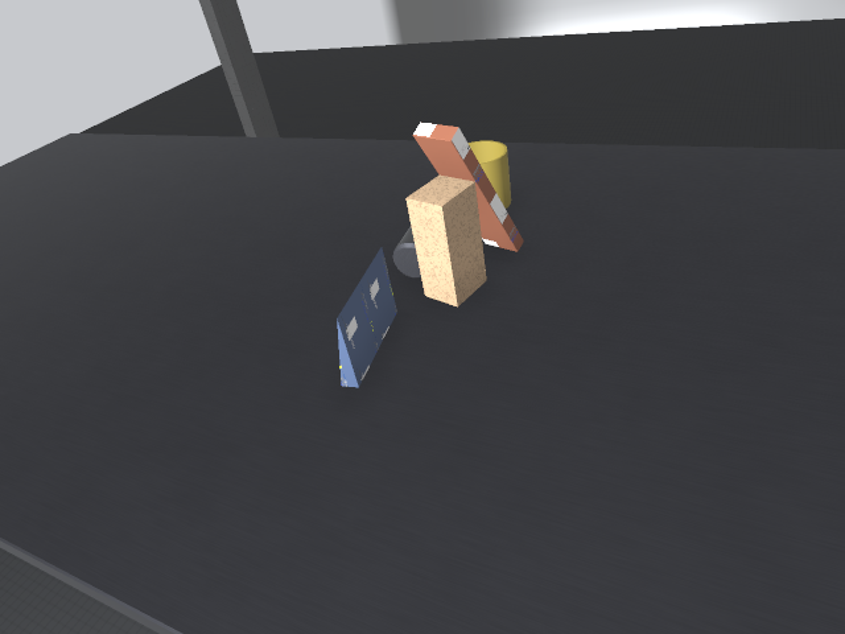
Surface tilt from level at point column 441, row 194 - 0 degrees
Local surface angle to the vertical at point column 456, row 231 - 0 degrees
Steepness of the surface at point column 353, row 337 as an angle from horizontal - 90 degrees
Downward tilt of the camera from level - 37 degrees
